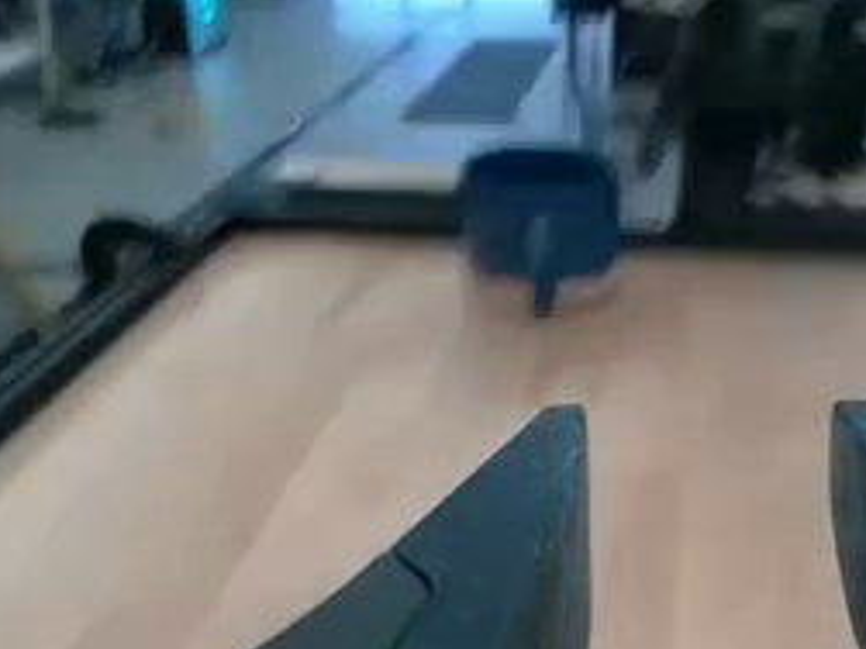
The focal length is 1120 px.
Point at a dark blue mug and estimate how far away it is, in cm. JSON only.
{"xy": [539, 191], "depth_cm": 67.2}
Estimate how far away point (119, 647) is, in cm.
43.6
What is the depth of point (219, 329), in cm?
69.6
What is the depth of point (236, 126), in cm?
404.1
